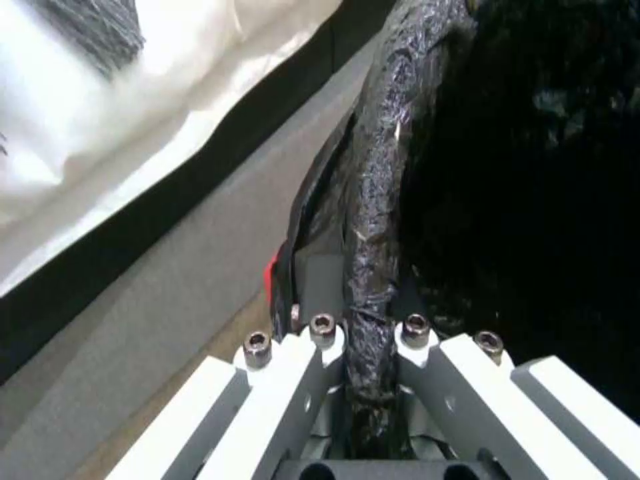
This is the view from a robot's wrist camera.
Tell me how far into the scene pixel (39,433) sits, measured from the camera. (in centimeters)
33.8 centimeters.
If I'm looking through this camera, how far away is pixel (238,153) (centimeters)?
39.3 centimeters, roughly.
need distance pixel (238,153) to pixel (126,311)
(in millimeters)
About 181 millimeters, straight-line.
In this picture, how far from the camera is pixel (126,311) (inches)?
Pixel (126,311) sits about 13.8 inches away.
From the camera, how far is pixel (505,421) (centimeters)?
Its depth is about 6.4 centimeters.
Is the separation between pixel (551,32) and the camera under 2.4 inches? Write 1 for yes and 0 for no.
0
